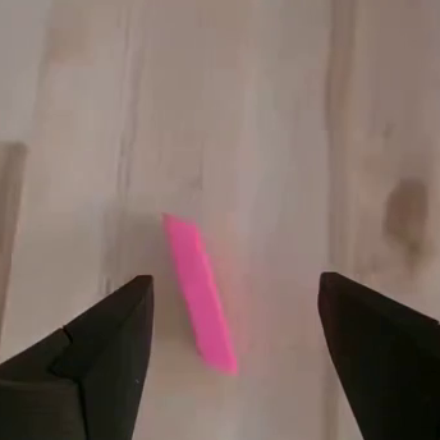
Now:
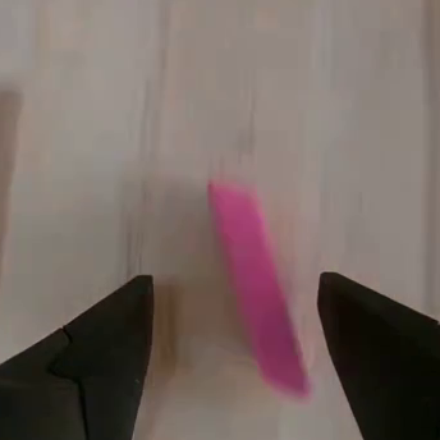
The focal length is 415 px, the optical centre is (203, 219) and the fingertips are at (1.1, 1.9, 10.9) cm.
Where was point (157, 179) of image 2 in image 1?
[129, 211]
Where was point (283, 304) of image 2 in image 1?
[221, 305]
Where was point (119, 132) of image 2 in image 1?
[101, 175]
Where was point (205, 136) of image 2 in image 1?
[165, 179]
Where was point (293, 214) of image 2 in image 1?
[229, 237]
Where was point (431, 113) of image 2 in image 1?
[331, 163]
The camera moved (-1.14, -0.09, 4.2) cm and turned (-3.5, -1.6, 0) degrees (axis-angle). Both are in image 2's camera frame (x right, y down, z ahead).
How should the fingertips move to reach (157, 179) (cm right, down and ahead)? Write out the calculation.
Same point in image 1: (129, 211)
Lens distortion: small
Corrected for the turn = (129, 211) rotated by (3.5, 1.6, 0) degrees = (141, 186)
Parallax in x = 141 - 157 = -16 px
Pixels from centre = 141 - 203 = -62 px
Depth = (focal length · move right - pixels from centre · move ahead) / parallax = (415 · (-1.14) - (-62) · 4.2) / (-16) = (-473.1 - (-260.4)) / (-16) = -212.7 / (-16) = 13.3 cm
Right of the camera = (x - centre x) · depth / focal length = (157 - 203) · 13.3 / 415 = -1.5 cm
Down from the camera = (y - centre y) · depth / focal length = (179 - 219) · 13.3 / 415 = -1.3 cm
Offset = (right, down, depth) - fingertips = (-1.5, -1.3, 13.3) - (1.1, 1.9, 10.9) = (-2.6, -3.2, 2.4) cm
Between the fingers? no
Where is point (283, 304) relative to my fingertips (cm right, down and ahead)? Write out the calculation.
Same point in image 1: (221, 305)
Lens distortion: small
Corrected for the turn = (221, 305) rotated by (3.5, 1.6, 0) degrees = (232, 279)
Parallax in x = 232 - 283 = -51 px
Pixels from centre = 232 - 203 = 29 px
Depth = (focal length · move right - pixels from centre · move ahead) / parallax = (415 · (-1.14) - 29 · 4.2) / (-51) = (-473.1 - 121.8) / (-51) = -594.9 / (-51) = 11.7 cm
Right of the camera = (x - centre x) · depth / focal length = (283 - 203) · 11.7 / 415 = 2.3 cm
Down from the camera = (y - centre y) · depth / focal length = (304 - 219) · 11.7 / 415 = 2.4 cm
Offset = (right, down, depth) - fingertips = (2.3, 2.4, 11.7) - (1.1, 1.9, 10.9) = (1.2, 0.5, 0.8) cm
Between the fingers? maybe
